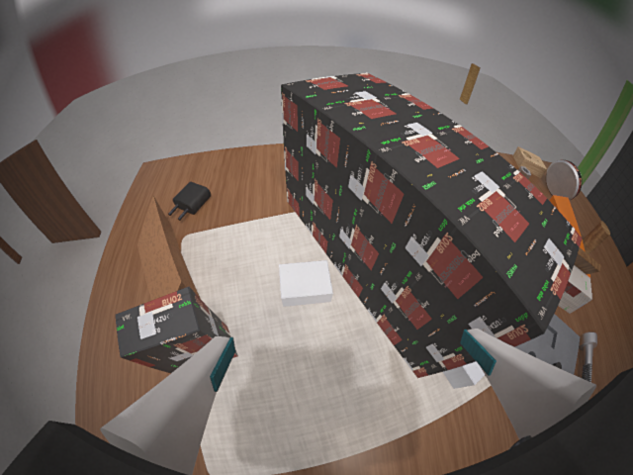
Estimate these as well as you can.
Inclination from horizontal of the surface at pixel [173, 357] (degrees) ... 90
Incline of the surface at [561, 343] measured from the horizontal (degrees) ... 1
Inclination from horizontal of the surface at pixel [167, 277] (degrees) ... 46
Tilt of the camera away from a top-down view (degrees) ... 36
